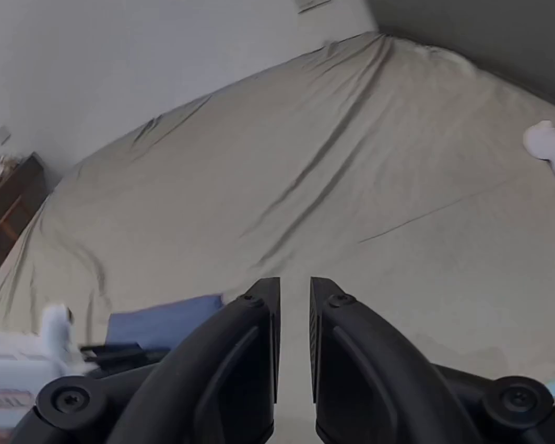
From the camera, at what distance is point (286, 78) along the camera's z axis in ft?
3.56

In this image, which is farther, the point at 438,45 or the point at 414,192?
the point at 438,45

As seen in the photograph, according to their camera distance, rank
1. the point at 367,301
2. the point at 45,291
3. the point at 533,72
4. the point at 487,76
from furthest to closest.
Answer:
the point at 45,291
the point at 487,76
the point at 533,72
the point at 367,301

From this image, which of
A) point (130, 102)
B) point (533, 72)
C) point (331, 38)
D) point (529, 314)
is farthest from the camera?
point (130, 102)

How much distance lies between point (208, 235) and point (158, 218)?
20.3 centimetres

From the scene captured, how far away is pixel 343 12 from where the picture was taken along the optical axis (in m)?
1.16

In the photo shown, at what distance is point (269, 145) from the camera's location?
2.372ft

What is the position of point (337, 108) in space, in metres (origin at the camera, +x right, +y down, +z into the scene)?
(0.156, -0.290, 0.717)

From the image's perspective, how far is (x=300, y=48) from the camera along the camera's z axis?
1.28 meters

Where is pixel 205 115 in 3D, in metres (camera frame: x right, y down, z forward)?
(-0.302, -0.433, 1.148)

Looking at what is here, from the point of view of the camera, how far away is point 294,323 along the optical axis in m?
0.37

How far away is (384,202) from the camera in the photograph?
1.439ft

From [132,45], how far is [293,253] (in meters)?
1.41

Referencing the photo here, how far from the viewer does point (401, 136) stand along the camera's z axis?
0.53m

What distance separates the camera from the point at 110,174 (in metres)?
1.13

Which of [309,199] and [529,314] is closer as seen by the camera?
[529,314]

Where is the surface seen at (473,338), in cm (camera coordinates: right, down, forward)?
(20.0, 13.4, 25.8)

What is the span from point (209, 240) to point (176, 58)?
3.831 ft

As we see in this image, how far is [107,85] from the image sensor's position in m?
1.33

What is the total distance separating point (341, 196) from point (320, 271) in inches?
5.68

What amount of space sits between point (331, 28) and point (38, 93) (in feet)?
5.74

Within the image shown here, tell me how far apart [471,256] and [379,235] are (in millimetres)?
131

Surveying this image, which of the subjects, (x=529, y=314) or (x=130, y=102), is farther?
(x=130, y=102)
